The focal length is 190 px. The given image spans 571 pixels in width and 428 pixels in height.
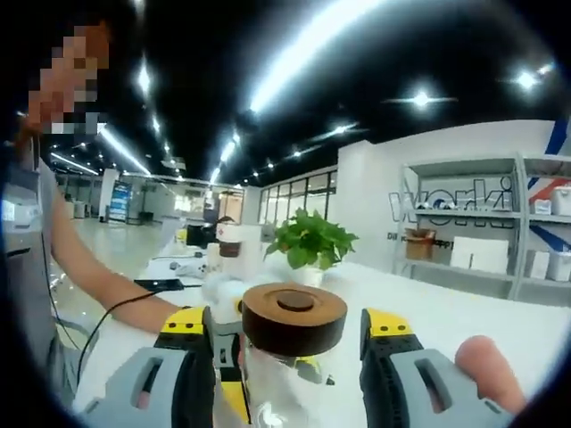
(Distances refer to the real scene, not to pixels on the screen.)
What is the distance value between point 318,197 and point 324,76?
331.9 cm

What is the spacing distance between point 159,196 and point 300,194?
14.834ft

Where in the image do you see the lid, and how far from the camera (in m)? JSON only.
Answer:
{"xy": [294, 314], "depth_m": 0.096}

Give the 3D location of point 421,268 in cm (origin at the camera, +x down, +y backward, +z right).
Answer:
(62.8, -197.9, 166.0)

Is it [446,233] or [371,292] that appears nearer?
[371,292]

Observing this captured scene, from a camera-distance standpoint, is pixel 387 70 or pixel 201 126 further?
pixel 201 126

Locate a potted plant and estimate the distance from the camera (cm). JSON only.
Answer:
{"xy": [308, 242], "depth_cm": 70.7}

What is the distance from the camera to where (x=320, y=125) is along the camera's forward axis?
3092 millimetres

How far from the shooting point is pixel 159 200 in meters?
4.918

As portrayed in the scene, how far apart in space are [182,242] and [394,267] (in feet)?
7.288

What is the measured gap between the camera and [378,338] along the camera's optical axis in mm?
68

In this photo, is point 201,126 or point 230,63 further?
point 201,126

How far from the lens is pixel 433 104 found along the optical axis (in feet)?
5.637

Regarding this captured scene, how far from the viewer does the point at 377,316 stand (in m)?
0.086

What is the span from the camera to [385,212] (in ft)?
8.925

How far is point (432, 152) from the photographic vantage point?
81.79 inches

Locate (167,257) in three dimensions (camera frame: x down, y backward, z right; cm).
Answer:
(17.5, -74.0, -59.1)

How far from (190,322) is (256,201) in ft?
21.257

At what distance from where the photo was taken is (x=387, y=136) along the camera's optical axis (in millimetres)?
2828
